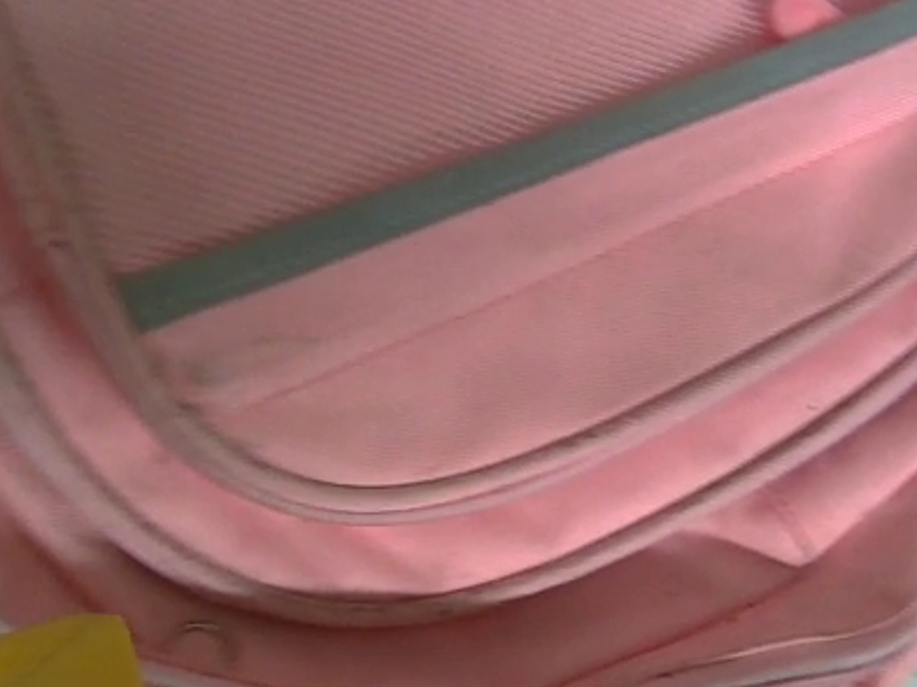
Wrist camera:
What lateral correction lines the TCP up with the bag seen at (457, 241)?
Left: 0.017 m
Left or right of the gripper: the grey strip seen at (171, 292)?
Left
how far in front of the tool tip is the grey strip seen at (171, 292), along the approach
0.068 m
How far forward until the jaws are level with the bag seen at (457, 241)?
0.091 m
